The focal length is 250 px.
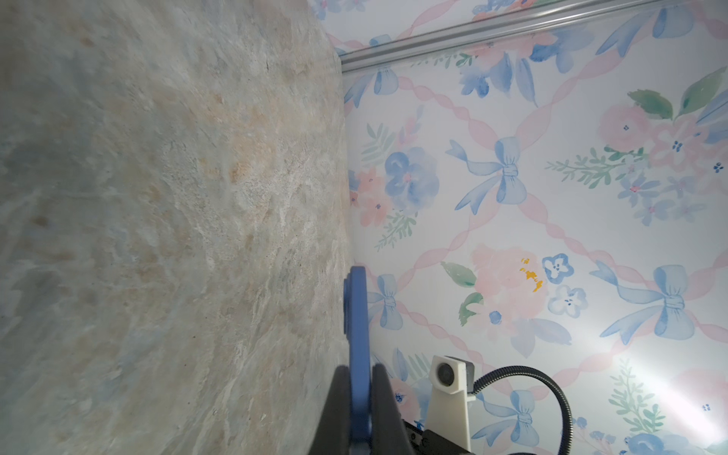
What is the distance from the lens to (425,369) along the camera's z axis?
0.66 meters

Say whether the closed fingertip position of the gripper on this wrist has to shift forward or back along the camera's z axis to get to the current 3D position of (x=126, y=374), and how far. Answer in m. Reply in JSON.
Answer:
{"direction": "forward", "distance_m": 0.056}

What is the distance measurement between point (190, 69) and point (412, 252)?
0.55 metres

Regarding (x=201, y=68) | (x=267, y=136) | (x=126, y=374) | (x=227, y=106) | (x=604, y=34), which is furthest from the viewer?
(x=604, y=34)

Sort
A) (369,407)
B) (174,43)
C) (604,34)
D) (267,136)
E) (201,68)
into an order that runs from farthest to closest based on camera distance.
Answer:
(604,34), (267,136), (201,68), (174,43), (369,407)

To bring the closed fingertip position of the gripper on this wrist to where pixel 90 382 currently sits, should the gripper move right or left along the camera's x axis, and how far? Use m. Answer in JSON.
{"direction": "left", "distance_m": 0.140}

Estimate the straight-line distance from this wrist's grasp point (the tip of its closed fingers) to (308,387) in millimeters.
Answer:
323

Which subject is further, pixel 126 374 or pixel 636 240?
pixel 636 240

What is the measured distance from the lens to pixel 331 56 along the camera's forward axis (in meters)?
0.52

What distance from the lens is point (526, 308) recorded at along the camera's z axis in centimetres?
58.6

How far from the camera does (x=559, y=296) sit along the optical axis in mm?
567

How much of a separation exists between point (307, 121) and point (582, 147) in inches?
22.51

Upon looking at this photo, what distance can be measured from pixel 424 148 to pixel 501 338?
1.522 feet

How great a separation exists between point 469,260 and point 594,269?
24.9 cm

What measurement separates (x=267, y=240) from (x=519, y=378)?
2.159 feet

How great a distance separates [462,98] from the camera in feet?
1.94

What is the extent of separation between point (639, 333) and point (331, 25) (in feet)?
2.87

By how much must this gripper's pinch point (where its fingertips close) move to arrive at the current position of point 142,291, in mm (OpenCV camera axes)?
(-135, -17, 66)

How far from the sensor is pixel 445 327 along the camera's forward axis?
2.100ft

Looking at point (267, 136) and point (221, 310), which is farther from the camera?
point (267, 136)

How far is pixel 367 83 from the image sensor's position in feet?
2.12

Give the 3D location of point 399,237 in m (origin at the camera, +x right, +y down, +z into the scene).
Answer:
(0.108, 0.010, 0.654)

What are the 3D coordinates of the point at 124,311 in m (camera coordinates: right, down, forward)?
(-0.137, 0.043, 0.150)

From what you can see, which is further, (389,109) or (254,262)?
(389,109)

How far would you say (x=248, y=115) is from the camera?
26.5 centimetres

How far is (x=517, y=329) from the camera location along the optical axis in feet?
1.95

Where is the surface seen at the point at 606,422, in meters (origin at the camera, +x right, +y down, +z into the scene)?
(0.552, 0.389, 0.561)
